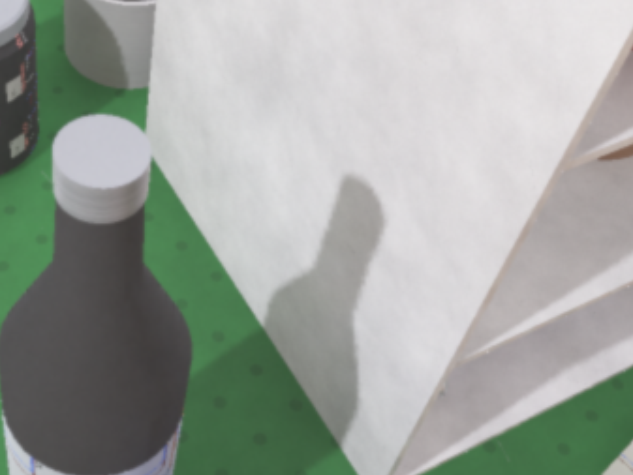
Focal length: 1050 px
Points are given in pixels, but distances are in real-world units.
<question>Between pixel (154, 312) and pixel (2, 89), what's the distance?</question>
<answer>The distance is about 297mm.</answer>
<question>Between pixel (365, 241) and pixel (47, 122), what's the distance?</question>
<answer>The distance is about 308mm.</answer>
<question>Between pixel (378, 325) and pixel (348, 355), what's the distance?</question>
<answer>The distance is about 45mm.</answer>
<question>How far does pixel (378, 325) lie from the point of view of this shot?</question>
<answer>The camera is 519mm from pixel (378, 325).</answer>
